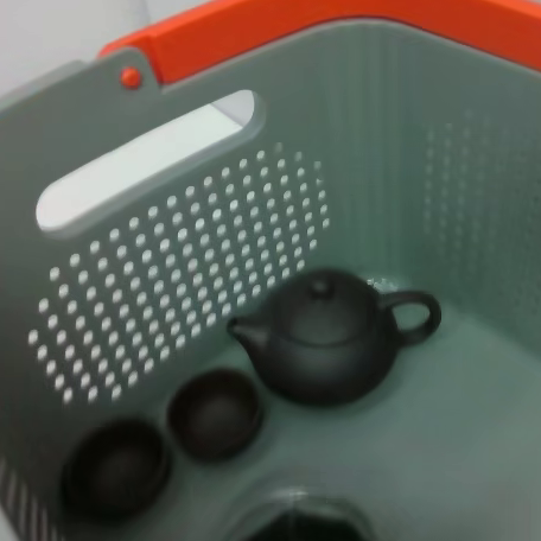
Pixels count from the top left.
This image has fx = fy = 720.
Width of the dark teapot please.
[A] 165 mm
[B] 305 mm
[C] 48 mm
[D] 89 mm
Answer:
D
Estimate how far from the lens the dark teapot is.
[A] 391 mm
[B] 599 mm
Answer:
A
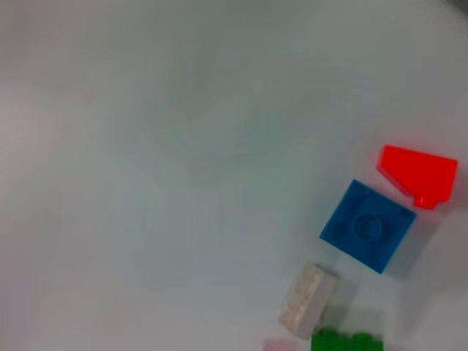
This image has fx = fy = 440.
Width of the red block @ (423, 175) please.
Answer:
20 mm
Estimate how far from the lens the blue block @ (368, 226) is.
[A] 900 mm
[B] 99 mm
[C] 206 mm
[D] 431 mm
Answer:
C
